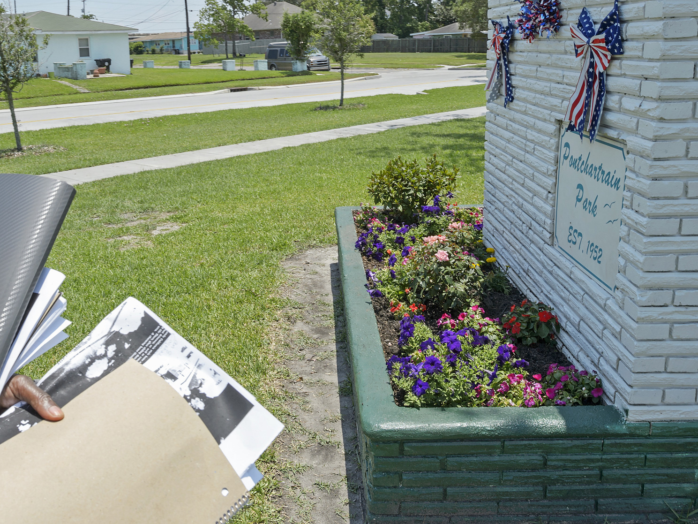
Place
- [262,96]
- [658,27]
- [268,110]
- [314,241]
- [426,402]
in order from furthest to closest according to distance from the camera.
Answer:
1. [262,96]
2. [268,110]
3. [314,241]
4. [426,402]
5. [658,27]

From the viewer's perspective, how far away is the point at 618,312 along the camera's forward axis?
3316 mm

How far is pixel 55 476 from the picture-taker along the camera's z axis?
4.27ft

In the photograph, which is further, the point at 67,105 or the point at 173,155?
the point at 67,105

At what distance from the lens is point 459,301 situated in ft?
14.8

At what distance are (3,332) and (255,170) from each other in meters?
9.41

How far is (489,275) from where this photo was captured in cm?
517

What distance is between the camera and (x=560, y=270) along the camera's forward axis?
4.15 meters

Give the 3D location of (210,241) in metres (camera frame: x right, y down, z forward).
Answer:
(-1.44, -0.21, 6.98)

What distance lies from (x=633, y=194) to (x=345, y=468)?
186 cm

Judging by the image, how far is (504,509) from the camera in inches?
126

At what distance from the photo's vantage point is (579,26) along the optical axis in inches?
135

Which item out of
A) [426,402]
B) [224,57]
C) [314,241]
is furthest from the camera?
[224,57]

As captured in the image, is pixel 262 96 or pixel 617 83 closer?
pixel 617 83

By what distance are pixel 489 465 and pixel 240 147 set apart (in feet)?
35.8

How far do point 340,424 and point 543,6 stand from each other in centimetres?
263

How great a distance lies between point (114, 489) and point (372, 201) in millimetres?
6679

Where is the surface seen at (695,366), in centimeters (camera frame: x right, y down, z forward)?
(143, 42, 313)

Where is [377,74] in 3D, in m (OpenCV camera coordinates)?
(1.47, -10.21, 37.02)

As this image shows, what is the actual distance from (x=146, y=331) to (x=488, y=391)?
2013 millimetres

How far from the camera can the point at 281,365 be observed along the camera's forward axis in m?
4.53

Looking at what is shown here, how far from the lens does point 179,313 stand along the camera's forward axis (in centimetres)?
519

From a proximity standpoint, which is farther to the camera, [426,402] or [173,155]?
[173,155]
